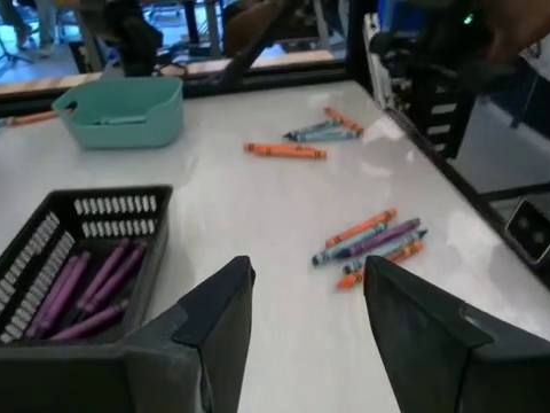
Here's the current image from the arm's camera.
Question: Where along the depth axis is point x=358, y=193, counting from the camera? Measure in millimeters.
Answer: approx. 405 mm

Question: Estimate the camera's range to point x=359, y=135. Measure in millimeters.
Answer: approx. 502 mm

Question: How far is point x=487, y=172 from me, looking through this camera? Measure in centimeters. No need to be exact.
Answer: approx. 184 cm

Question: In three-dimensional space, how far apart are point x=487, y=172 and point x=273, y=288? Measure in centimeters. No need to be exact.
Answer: approx. 188 cm

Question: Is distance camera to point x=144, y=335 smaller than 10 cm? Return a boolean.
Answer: true

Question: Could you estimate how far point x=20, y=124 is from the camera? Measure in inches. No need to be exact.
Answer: approx. 23 in

